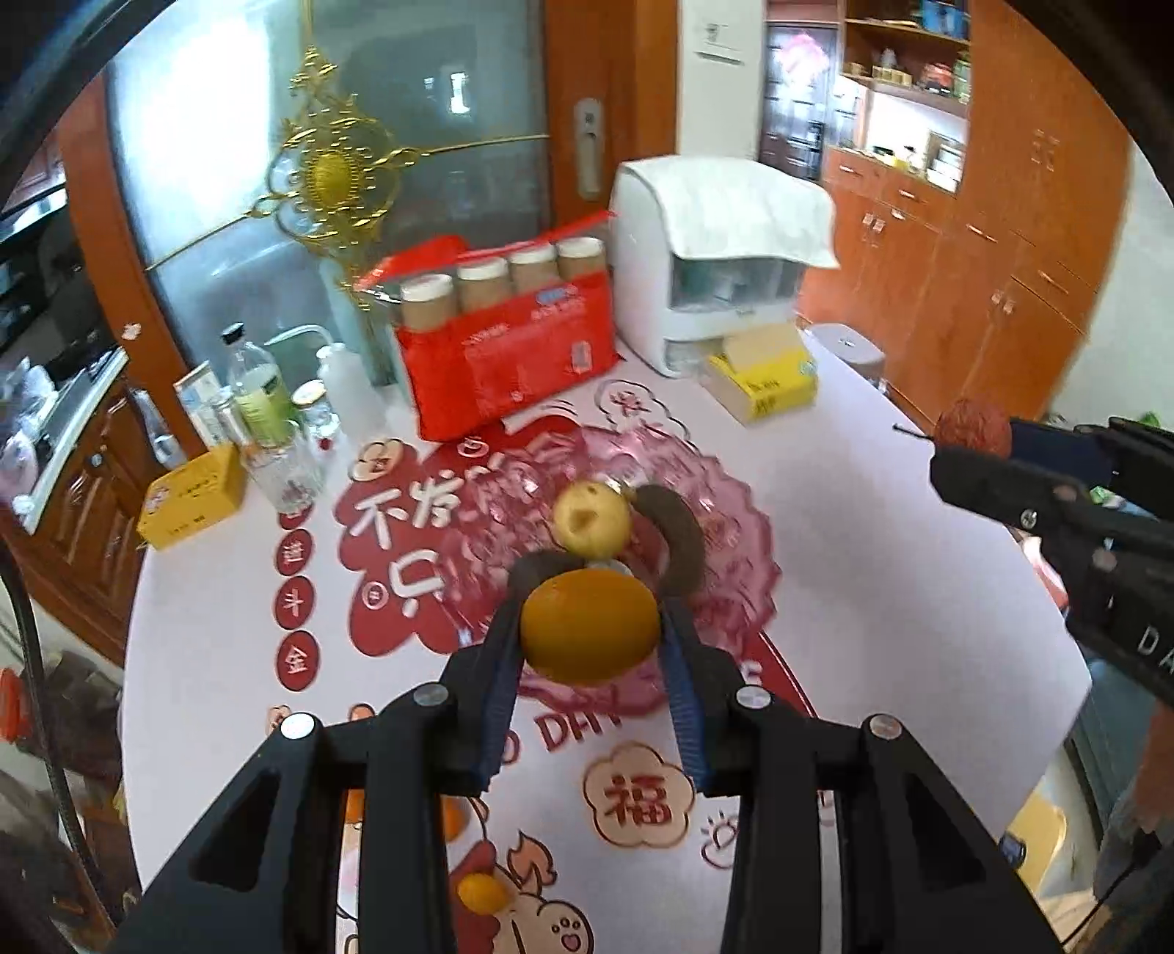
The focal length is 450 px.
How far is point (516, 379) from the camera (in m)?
0.53
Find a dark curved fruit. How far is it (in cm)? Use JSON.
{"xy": [676, 533], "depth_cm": 39.0}
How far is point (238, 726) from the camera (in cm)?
29.8
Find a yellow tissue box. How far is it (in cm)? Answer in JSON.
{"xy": [767, 375], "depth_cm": 53.1}
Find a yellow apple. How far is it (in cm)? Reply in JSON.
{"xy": [591, 518], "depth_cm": 38.6}
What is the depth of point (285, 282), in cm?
48.2
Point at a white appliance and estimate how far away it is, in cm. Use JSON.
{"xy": [720, 287], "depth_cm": 52.2}
